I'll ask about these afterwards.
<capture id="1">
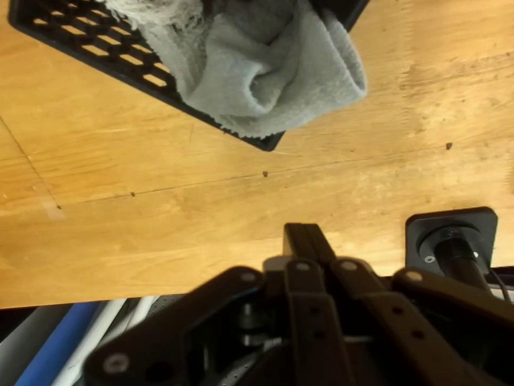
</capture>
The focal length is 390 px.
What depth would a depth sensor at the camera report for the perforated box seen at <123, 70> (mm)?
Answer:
About 180 millimeters.
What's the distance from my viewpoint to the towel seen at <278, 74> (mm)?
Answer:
About 170 millimeters.
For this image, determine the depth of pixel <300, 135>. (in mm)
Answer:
About 338 millimeters.
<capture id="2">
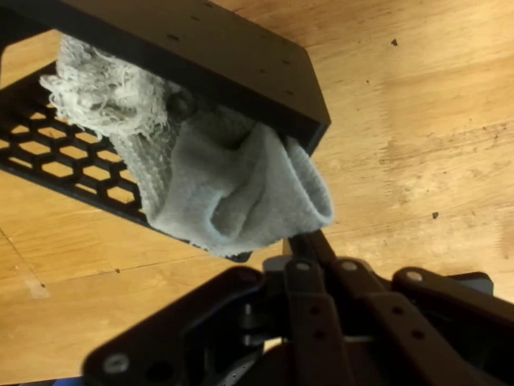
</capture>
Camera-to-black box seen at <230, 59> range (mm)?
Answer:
About 163 millimeters.
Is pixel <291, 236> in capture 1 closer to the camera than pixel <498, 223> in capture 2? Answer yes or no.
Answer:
Yes.
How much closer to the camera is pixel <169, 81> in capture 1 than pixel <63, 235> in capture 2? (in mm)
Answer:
162 millimeters.
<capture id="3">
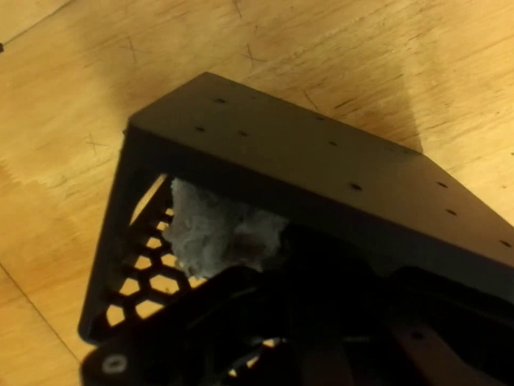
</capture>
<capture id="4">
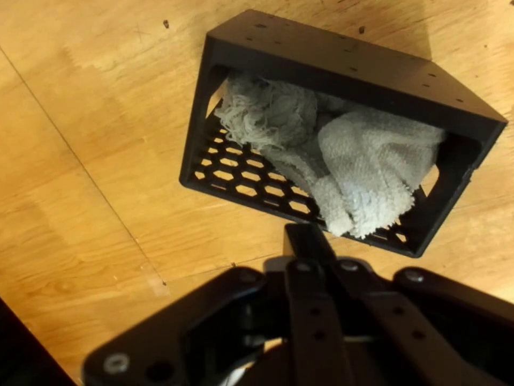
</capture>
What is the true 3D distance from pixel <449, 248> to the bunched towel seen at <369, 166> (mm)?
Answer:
About 204 millimeters.
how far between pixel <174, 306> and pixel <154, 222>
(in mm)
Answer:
About 297 millimeters.
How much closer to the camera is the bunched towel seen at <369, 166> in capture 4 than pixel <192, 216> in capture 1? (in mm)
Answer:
196 millimeters.
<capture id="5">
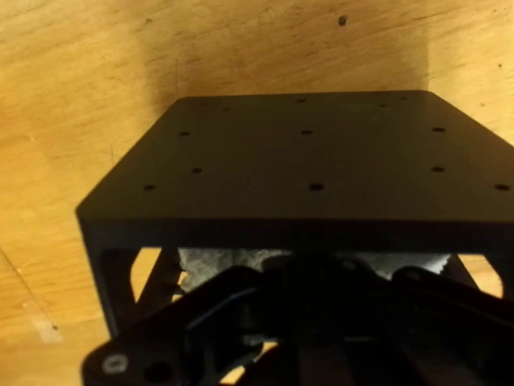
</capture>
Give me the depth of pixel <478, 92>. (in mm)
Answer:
About 215 millimeters.
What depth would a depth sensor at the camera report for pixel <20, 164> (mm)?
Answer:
About 249 millimeters.
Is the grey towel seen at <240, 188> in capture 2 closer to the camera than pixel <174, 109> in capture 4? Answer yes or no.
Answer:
Yes.
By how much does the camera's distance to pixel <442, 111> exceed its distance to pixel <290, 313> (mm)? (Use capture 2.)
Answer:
About 187 millimeters.
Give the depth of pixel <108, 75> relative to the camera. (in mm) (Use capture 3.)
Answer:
About 227 millimeters.
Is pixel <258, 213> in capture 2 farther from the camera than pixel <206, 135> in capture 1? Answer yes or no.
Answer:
No.
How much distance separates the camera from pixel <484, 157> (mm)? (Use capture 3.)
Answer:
About 236 millimeters.
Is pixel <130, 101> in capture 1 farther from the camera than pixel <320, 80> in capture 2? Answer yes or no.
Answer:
Yes.
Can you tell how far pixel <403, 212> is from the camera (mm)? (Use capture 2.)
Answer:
About 329 millimeters.
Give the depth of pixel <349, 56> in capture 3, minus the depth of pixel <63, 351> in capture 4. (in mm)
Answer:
-299 millimeters.
